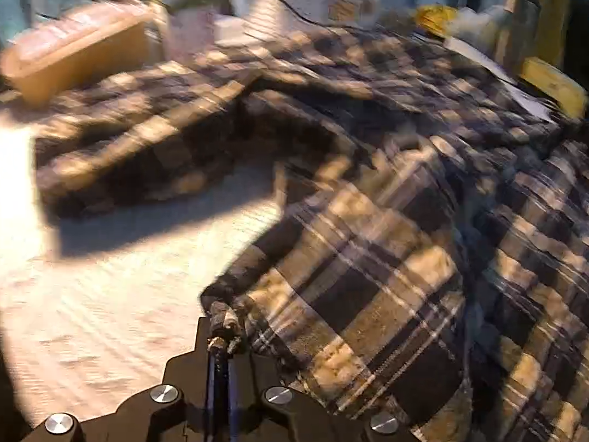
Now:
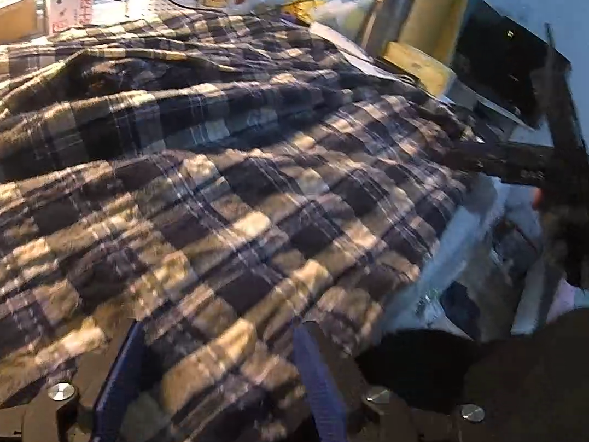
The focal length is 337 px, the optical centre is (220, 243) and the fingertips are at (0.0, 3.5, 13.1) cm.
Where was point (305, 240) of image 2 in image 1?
[561, 380]
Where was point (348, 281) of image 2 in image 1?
out of view
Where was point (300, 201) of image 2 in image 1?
[552, 333]
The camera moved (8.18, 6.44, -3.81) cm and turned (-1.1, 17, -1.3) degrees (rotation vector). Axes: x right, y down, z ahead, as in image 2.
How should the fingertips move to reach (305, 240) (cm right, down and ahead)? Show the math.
Match in image 1: (561, 380)
Lens distortion: too large to triangulate
Depth by eye ≈ 16.1 cm
Right of the camera = (x - centre x) * depth / focal length = (305 - 220) * 16.1 / 337 = 4.1 cm
Down from the camera = (y - centre y) * depth / focal length = (240 - 243) * 16.1 / 337 = -0.1 cm
Offset = (right, down, depth) - fingertips = (4.1, -0.1, 16.1) - (0.0, 3.5, 13.1) = (4.1, -3.6, 3.0) cm
Between the fingers? no
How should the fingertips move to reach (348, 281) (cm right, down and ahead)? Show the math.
Match in image 1: out of view, so can't triangulate
Depth by eye ≈ 14.8 cm
Right of the camera ≈ 6.0 cm
Down from the camera ≈ 1.7 cm
Offset = (right, down, depth) - fingertips = (6.0, 1.7, 14.8) - (0.0, 3.5, 13.1) = (6.0, -1.8, 1.7) cm
Between the fingers? no
